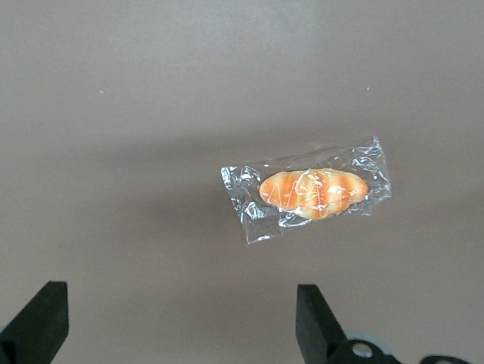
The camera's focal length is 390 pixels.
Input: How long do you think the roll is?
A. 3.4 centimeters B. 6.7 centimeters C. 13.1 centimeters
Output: C. 13.1 centimeters
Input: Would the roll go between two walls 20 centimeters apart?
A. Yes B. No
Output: A. Yes
